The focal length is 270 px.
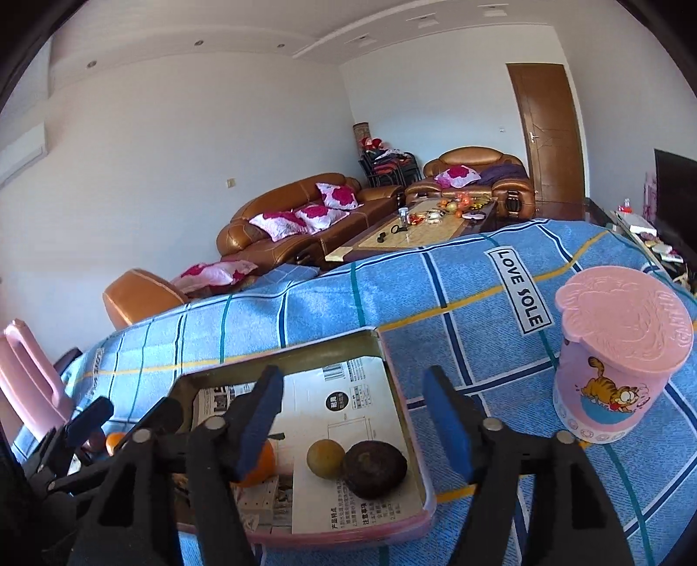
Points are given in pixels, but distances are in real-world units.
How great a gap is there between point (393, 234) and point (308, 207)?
1296mm

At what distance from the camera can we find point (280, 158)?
2.749 metres

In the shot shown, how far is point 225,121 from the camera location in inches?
83.03

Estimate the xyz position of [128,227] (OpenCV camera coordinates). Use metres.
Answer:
(-1.831, -0.595, 1.568)

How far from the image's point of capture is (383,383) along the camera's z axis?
0.688 ft

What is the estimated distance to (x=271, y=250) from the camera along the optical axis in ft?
6.171

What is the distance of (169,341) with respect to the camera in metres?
0.287

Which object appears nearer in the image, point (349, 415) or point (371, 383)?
point (349, 415)

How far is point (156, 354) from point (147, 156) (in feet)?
7.827

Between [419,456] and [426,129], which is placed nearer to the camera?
[419,456]

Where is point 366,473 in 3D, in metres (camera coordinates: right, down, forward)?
(0.008, 0.096, 0.125)

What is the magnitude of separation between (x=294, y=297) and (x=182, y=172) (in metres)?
2.483

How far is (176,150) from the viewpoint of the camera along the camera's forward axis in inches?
70.19

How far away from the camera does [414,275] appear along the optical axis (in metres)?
0.250

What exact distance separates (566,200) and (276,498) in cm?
433.9

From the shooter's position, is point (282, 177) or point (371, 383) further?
point (282, 177)

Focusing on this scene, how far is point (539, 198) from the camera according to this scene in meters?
2.941

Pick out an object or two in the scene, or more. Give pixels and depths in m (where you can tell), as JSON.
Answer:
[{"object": "tin", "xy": [279, 353], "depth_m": 0.214}, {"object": "yellowish round fruit", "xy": [324, 459], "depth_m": 0.143}, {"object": "dark brown fruit", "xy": [374, 467], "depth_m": 0.127}, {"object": "pink cat-print cup", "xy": [617, 356]}]
